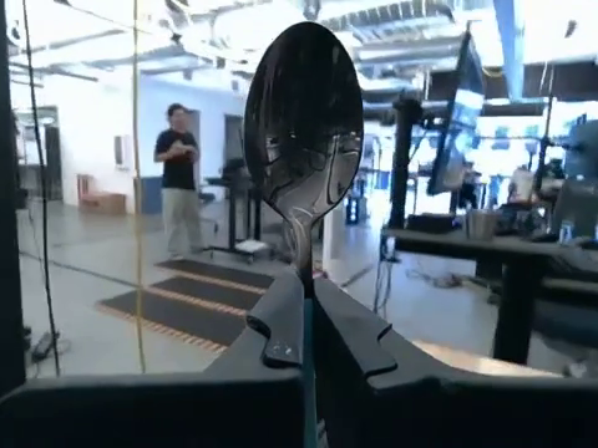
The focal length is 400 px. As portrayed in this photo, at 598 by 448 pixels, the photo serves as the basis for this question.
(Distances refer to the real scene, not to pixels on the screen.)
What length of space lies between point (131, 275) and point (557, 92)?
485.7cm

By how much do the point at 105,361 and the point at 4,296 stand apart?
1249 millimetres

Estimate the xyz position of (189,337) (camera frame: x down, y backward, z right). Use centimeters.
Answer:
(71.7, -249.5, -68.7)

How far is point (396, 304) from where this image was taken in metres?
3.134

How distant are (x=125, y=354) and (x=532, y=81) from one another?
4.954 metres

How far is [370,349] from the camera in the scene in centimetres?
6.7

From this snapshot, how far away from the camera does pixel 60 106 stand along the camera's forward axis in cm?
496.2

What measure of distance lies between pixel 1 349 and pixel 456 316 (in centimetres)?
271.4

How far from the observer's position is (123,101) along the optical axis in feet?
16.993

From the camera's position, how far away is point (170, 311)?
2872 mm

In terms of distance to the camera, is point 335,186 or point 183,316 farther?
point 183,316

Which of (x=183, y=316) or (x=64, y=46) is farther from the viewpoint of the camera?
(x=64, y=46)

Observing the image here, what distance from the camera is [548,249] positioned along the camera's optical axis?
3.425 feet

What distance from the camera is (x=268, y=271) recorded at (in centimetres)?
385.8

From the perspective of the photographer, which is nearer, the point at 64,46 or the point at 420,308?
the point at 420,308

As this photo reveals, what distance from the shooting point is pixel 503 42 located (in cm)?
369.3

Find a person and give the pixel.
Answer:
(176,174)

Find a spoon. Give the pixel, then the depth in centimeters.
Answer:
(302, 137), 10.6 centimeters

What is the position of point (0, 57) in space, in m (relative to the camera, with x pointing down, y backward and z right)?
(-0.430, -0.993, -0.770)
